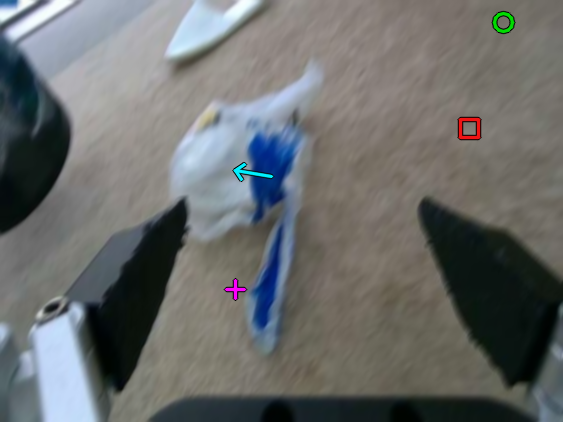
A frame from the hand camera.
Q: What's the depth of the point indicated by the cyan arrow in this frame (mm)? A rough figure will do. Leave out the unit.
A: 261
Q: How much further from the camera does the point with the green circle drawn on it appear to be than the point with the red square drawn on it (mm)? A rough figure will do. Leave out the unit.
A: 60
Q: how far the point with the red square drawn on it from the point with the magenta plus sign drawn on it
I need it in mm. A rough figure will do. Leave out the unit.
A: 221
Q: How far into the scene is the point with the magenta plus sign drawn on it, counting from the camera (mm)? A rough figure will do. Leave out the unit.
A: 231
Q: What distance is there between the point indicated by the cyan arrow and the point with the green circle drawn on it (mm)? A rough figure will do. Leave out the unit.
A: 306
